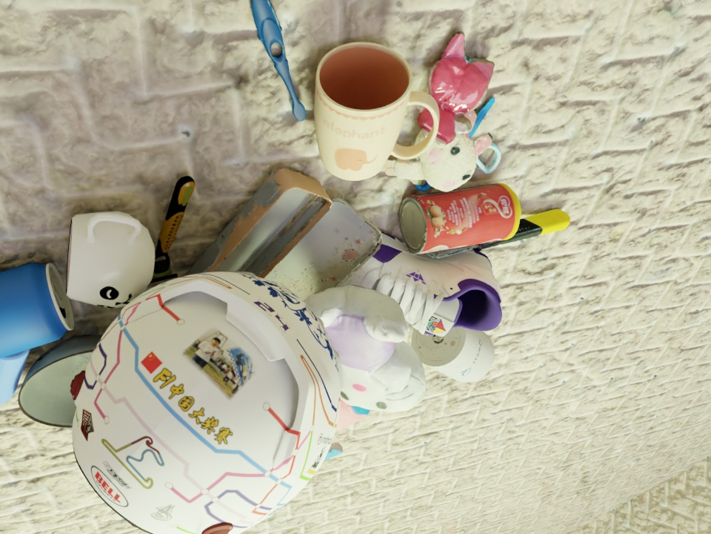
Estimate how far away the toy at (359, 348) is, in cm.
77.6
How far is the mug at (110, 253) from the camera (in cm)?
62.2
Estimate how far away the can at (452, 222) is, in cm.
77.4
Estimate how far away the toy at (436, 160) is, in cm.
69.6
